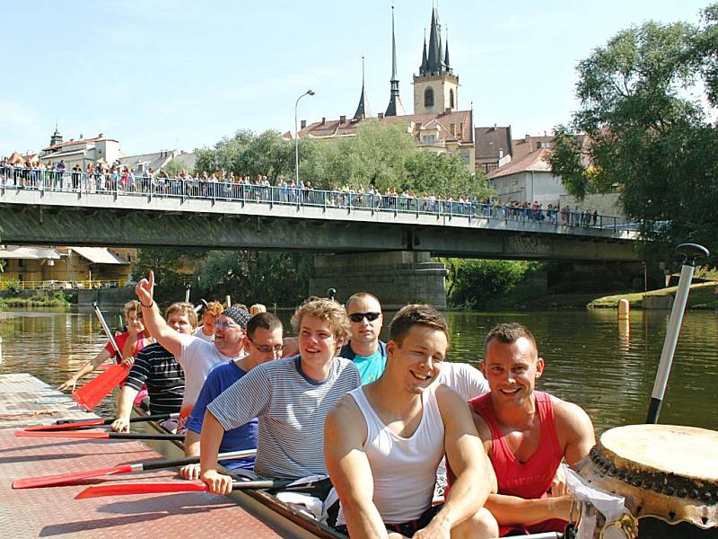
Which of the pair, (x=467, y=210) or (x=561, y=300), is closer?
(x=467, y=210)

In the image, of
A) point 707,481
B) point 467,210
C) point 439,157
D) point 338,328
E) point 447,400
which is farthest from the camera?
point 439,157

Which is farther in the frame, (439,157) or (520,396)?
(439,157)

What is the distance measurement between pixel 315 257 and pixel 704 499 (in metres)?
48.5

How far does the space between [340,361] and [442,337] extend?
5.42 feet

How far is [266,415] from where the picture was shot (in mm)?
5148

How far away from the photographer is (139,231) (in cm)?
3284

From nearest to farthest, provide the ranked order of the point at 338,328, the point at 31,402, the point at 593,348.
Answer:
the point at 338,328 → the point at 31,402 → the point at 593,348

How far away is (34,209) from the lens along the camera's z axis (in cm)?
2914

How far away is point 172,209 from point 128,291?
39.4 meters

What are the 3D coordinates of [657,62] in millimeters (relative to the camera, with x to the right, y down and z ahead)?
(14373, -9964, 39938)

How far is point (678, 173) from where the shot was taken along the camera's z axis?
3669 centimetres

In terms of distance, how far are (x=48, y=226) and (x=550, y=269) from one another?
125 ft

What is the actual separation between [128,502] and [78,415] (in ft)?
16.4

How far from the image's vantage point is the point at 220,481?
4820 mm

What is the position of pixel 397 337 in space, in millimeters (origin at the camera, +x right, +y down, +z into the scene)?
(173, 307, 3762)

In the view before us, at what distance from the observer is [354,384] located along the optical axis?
17.2 ft

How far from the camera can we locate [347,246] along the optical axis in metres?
41.2

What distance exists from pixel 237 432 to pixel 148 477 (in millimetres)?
1276

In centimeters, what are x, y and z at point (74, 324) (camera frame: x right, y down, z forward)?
(-1449, 281, 4216)

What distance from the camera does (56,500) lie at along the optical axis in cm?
646

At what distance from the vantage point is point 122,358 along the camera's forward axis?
10.9 meters

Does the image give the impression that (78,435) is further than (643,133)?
No
